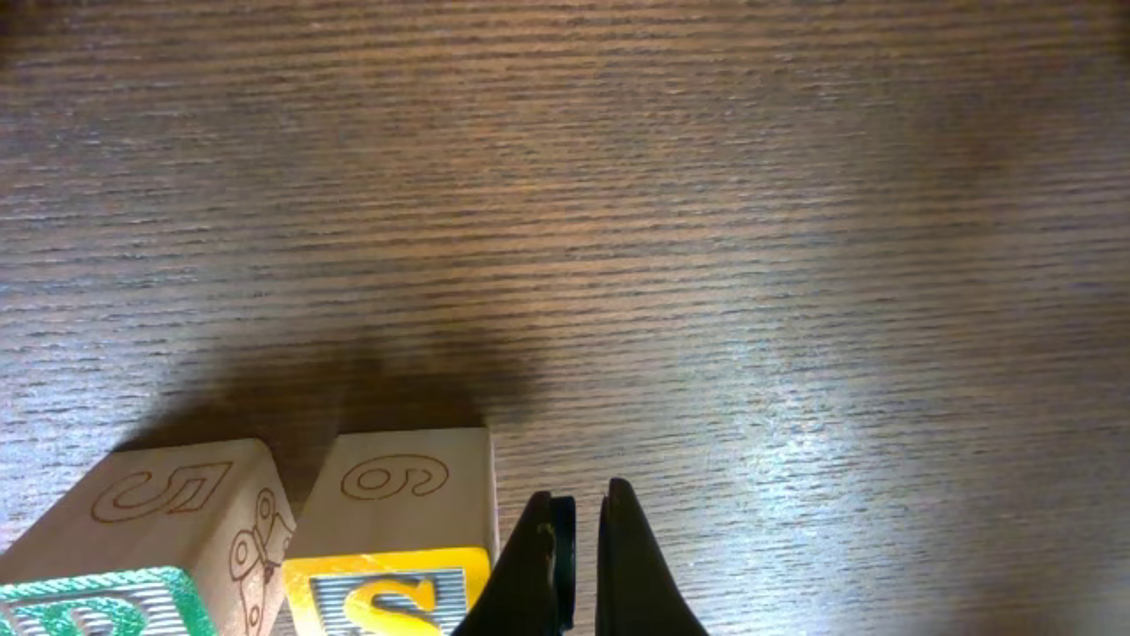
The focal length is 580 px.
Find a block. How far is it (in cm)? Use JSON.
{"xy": [391, 555], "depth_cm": 8.3}
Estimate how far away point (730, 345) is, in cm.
10.9
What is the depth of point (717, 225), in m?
0.100
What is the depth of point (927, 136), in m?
0.096
